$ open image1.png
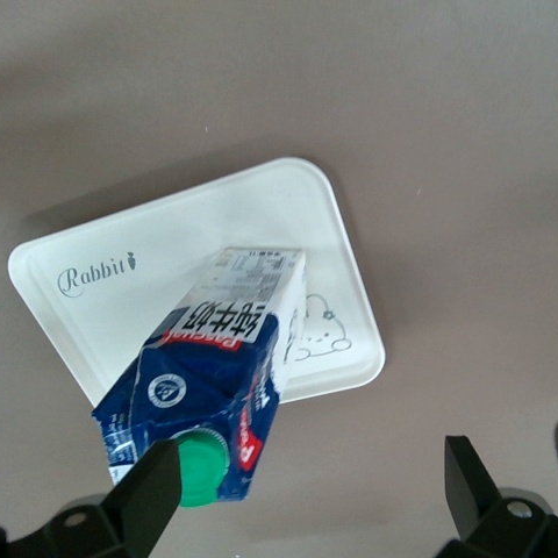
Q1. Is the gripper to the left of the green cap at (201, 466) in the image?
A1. No.

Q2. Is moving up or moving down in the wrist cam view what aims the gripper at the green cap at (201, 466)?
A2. Down.

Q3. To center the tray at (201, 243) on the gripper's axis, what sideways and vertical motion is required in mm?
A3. Left 108 mm / up 65 mm.

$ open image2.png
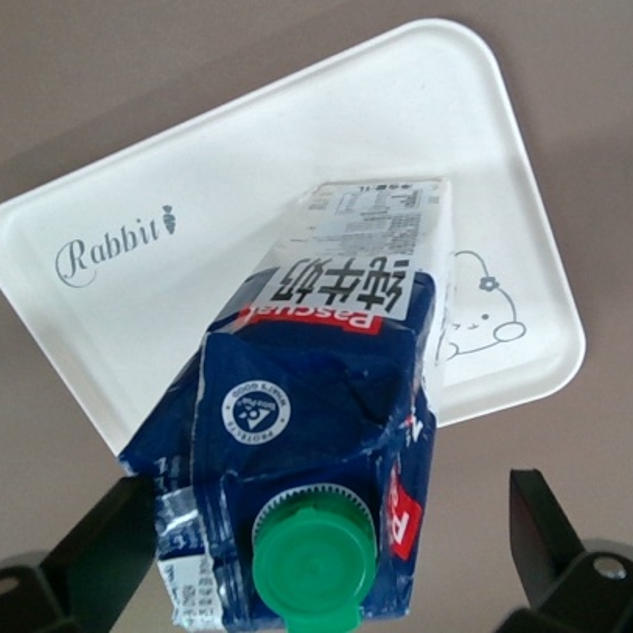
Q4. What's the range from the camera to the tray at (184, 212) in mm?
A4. 334 mm.

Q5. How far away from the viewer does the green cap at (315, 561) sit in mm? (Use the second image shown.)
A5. 124 mm.

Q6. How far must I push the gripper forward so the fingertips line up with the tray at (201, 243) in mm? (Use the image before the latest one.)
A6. 232 mm.

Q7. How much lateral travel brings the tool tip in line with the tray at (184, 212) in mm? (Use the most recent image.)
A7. Left 92 mm.

